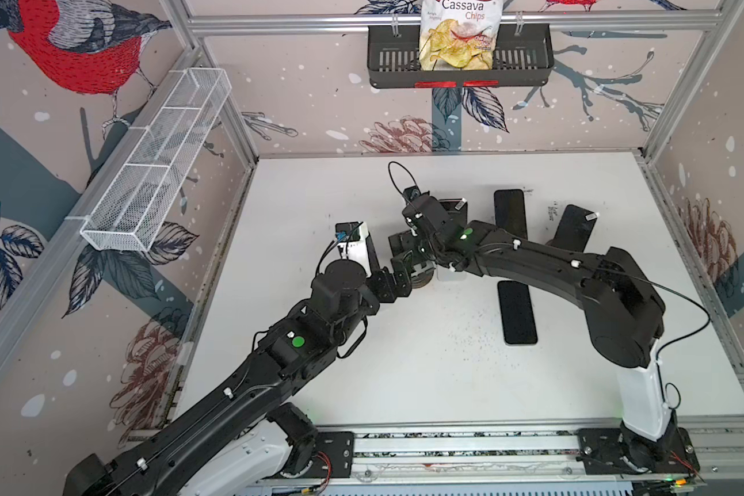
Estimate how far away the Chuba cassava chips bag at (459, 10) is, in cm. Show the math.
Opposite edges: (419, 7), (499, 14)
Actual span ≈ 16.7 cm
Span in the image = sqrt((499 - 419)^2 + (14 - 7)^2) = 80 px
Focal length ≈ 420 px
Depth = focal length * actual span / span in the image = 420 * 16.7 / 80 = 87.7 cm
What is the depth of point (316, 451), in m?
0.74
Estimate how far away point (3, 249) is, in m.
0.56
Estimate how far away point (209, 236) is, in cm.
109.3
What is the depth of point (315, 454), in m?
0.74
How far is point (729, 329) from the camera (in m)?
0.94
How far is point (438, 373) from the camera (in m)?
0.84
